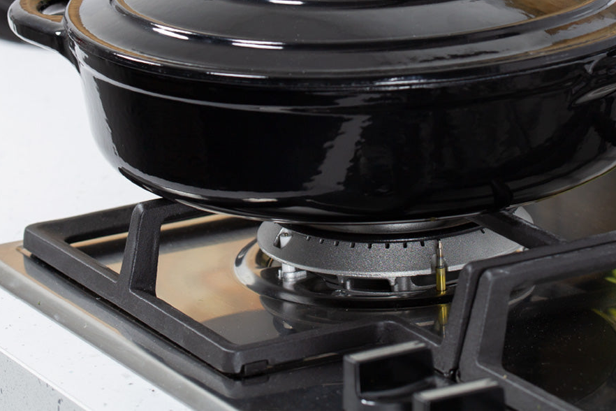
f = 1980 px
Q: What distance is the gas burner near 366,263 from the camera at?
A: 93.2 cm
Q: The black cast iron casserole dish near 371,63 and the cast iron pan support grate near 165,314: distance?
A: 16.8 cm
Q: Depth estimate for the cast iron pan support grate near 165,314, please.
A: 89.7 cm
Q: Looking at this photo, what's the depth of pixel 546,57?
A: 83.2 cm
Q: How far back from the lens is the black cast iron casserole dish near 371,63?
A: 82.0 cm
